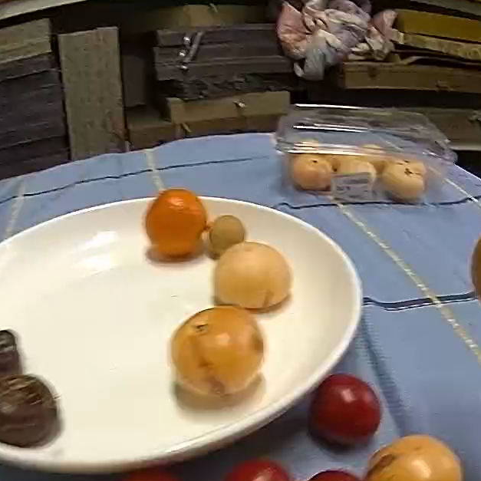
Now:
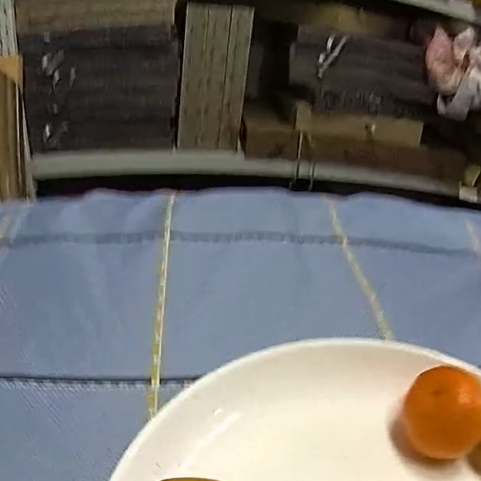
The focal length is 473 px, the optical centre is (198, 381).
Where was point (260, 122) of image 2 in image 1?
[141, 122]
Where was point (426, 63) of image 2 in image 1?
[278, 36]
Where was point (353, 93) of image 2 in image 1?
[217, 79]
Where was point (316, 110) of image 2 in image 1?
[187, 101]
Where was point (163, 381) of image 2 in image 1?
hidden
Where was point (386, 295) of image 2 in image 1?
hidden
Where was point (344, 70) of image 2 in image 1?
[206, 60]
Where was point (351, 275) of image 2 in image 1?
[153, 187]
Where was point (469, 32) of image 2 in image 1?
out of view
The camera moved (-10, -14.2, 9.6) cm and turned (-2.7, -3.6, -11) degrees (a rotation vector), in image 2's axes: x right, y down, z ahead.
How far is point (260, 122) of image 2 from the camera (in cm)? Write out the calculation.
Match in image 1: (141, 122)
Lens distortion: too large to triangulate
Depth by eye ≈ 109.6 cm
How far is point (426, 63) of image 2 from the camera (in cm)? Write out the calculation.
Match in image 1: (278, 36)
Lens distortion: too large to triangulate
Depth by eye ≈ 88.5 cm
